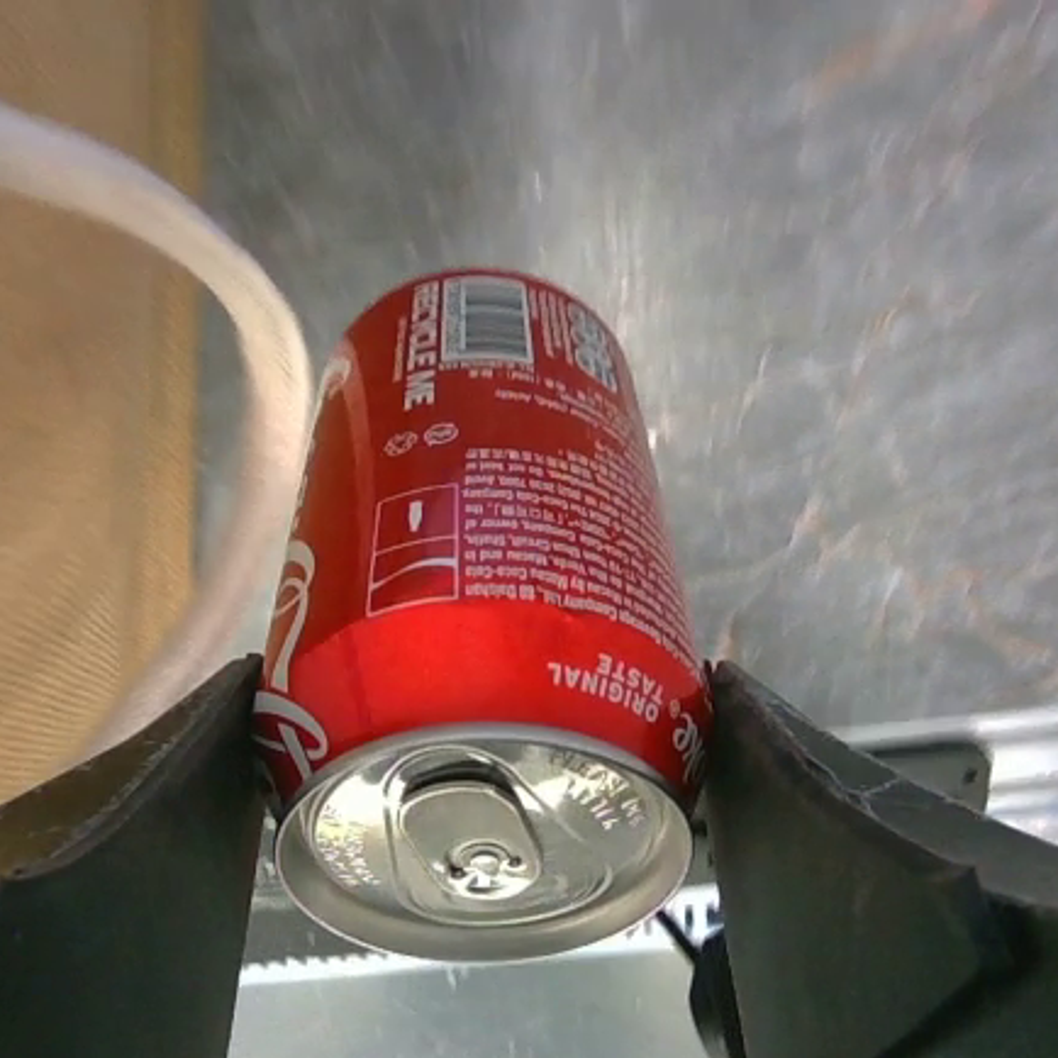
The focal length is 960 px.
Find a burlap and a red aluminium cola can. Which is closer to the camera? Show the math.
Burlap: at (25, 510), depth ≈ 22.2 cm
Red aluminium cola can: at (486, 705), depth ≈ 10.6 cm
Compare the depths: 10.6 < 22.2
Answer: red aluminium cola can
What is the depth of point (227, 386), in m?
0.363
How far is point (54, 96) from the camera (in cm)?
22.9
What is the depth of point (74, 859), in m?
0.076
